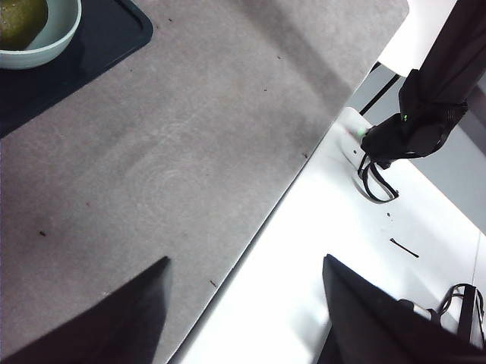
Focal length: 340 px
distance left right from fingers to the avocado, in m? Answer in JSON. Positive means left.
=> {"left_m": 0.198}
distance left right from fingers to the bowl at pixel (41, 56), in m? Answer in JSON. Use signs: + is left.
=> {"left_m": 0.180}
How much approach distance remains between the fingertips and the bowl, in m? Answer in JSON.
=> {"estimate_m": 0.213}
